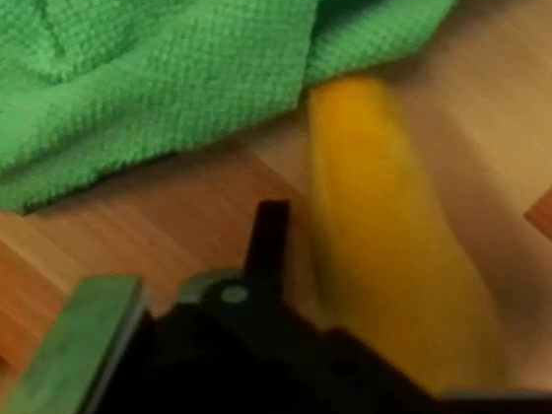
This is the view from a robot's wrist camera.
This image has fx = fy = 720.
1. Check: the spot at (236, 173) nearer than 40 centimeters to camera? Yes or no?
Yes
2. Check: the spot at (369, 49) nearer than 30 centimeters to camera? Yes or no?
Yes
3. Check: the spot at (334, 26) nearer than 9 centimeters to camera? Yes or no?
No
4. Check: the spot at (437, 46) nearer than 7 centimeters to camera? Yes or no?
No
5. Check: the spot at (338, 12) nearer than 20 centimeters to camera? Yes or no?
Yes
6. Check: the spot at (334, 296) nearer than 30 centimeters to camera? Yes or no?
Yes
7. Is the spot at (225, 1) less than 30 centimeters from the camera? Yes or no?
Yes
